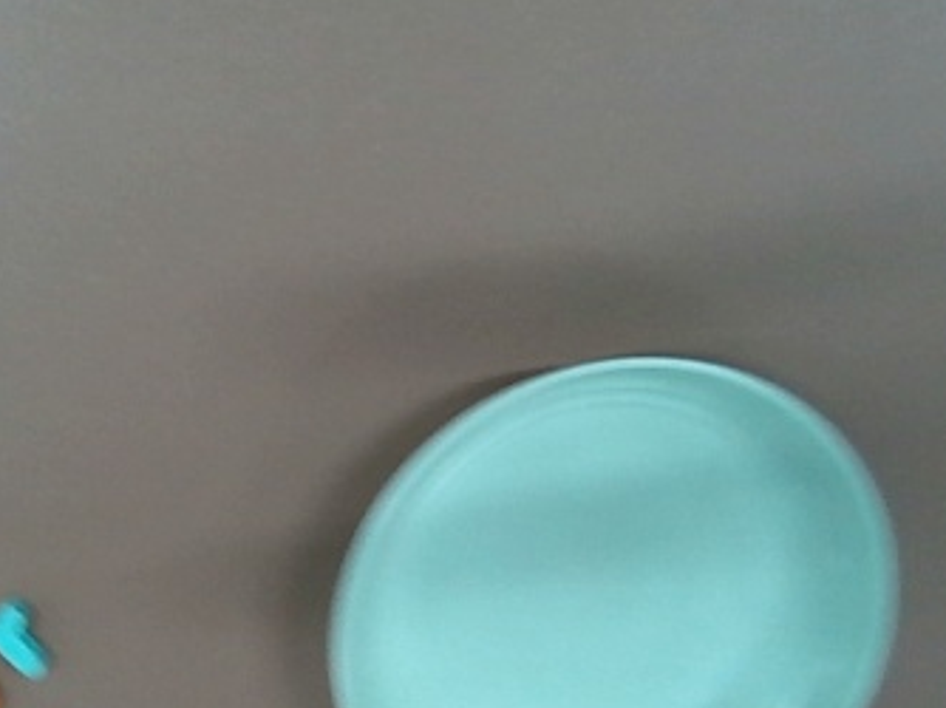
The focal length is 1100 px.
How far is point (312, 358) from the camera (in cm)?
36.8
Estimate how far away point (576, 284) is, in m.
0.367
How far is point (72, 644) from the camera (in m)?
0.393
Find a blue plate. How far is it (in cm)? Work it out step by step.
Pixel: (613, 601)
Endpoints: (332, 615), (893, 615)
Span in the image = 893 − 332 = 561 px
Real span ≈ 20.0 cm
Distance from the camera = focal length × real span ÷ span in the image = 1100 × 20.0 ÷ 561 = 39.2 cm
